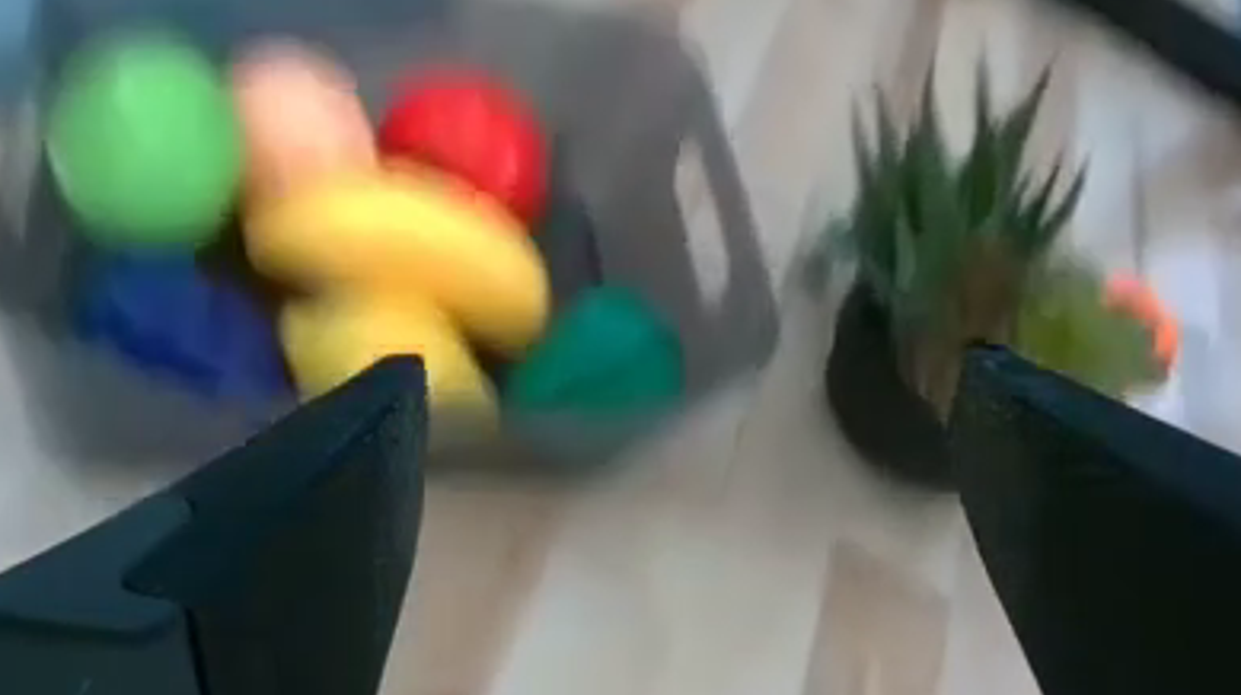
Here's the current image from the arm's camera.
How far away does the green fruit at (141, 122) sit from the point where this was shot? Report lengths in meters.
About 0.249 meters from the camera.
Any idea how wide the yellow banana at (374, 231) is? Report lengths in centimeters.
Roughly 3.6 centimeters.
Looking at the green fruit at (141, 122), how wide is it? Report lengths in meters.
Close to 0.046 meters.
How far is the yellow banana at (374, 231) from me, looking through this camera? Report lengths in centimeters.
I'd estimate 28.2 centimeters.
